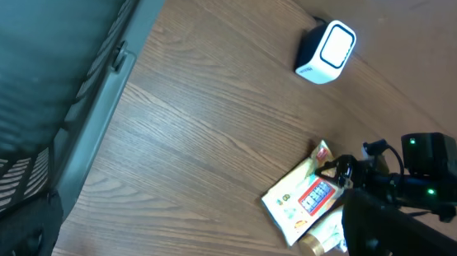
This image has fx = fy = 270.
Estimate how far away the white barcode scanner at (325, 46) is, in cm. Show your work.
Physical size: about 14.2 cm
Edge pixels: (309, 80), (339, 20)
Size in the image = sqrt((339 - 309)^2 + (80 - 20)^2) = 67 px
Depth = focal length * physical size / size in the image = 270 * 14.2 / 67 = 57.2 cm
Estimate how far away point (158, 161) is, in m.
0.481
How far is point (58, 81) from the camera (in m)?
0.396
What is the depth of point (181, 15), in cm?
52.2
